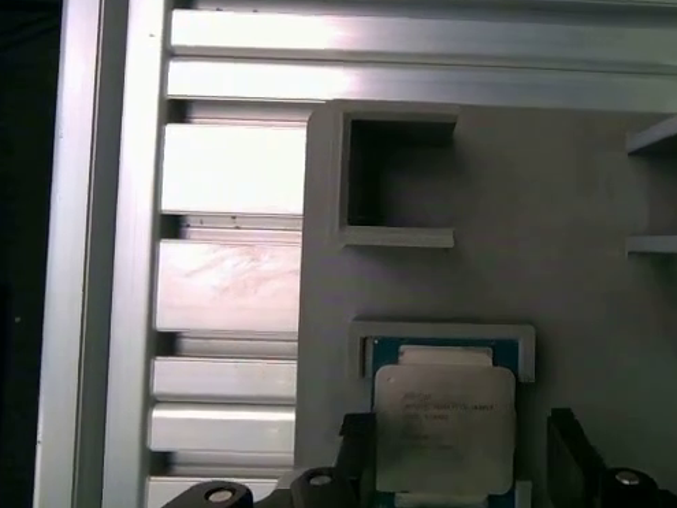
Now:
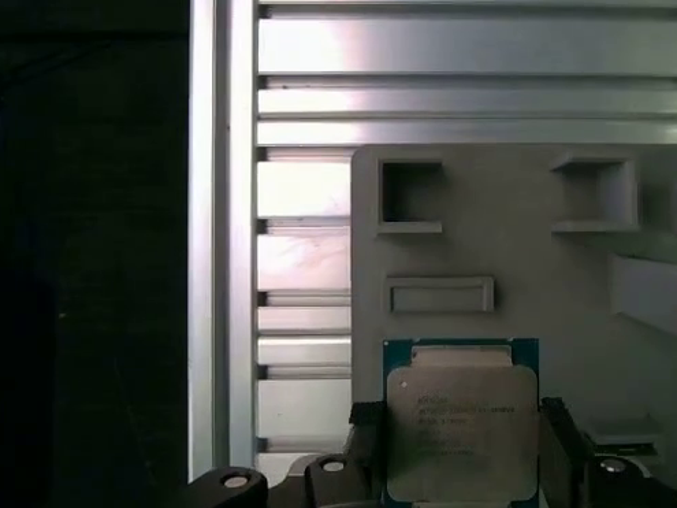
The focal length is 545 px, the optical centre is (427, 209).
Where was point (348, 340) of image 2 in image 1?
[290, 415]
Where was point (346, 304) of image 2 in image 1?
[292, 357]
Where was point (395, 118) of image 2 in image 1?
[385, 63]
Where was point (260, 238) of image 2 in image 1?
[165, 245]
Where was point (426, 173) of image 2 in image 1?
[431, 152]
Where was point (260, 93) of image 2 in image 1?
[175, 15]
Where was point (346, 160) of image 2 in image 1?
[304, 125]
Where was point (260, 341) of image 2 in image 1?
[156, 412]
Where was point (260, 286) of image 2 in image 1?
[160, 323]
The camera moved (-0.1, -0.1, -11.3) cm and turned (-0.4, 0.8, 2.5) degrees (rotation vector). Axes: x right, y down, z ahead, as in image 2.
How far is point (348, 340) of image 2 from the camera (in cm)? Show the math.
Same point in image 1: (290, 415)
Lens distortion: small
Without the rotation = (290, 415) rotated by (0.4, -0.8, -2.5) degrees = (291, 417)
Parallax in y = 417 − 340 = 77 px
Pixels from centre = 417 − 209 = 208 px
Depth = (focal length × move down − pixels from centre × move ahead) / parallax = (545 × (-0.1) − 208 × (-11.3)) / 77 = (-54.5 − (-2350.4)) / 77 = 2295.9 / 77 = 29.8 cm
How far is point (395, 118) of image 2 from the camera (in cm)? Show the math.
Same point in image 1: (385, 63)
Lens distortion: small
Without the rotation = (385, 63) rotated by (0.4, -0.8, -2.5) degrees = (371, 61)
Parallax in y = 61 − 118 = -57 px
Pixels from centre = 61 − 209 = -148 px
Depth = (focal length × move down − pixels from centre × move ahead) / parallax = (545 × (-0.1) − (-148) × (-11.3)) / (-57) = (-54.5 − 1672.4) / (-57) = -1726.9 / (-57) = 30.3 cm
